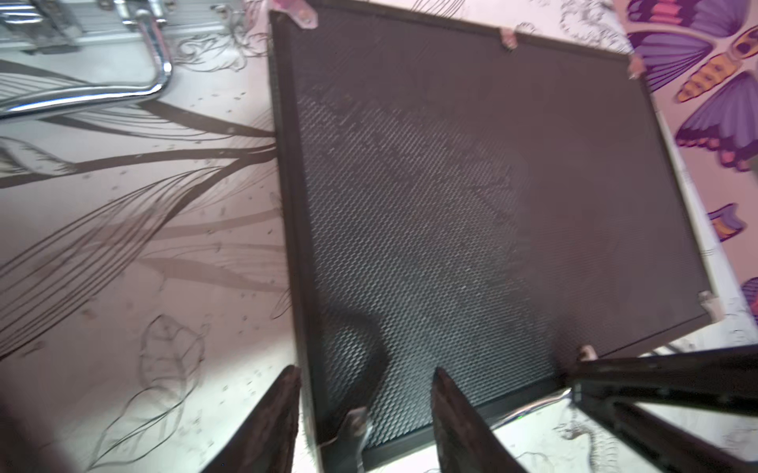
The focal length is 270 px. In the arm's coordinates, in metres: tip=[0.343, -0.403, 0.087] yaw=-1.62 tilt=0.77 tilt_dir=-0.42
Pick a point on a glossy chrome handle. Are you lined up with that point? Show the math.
Glossy chrome handle: pixel (72, 99)
Going straight down, the gripper lands at: (358, 373)
Gap right in the picture ≈ -0.141 m
Gap up in the picture ≈ 0.122 m
Picture right, in the arm's axes = (cos(yaw), sin(yaw)) = (cos(-1.62), sin(-1.62)) = (-0.049, -0.999)
Picture up, in the arm's axes = (-sin(yaw), cos(yaw)) = (0.999, -0.049)
Move = gap right * picture right + gap up * picture up = -0.141 * (-0.049, -0.999) + 0.122 * (0.999, -0.049) = (0.129, 0.135) m
Goal = tip + move = (0.343, -0.403) + (0.129, 0.135) = (0.472, -0.268) m
Length of the move = sqrt(0.129^2 + 0.135^2) = 0.187 m
Lined up (within 0.02 m)? 0.187 >= 0.02, so no
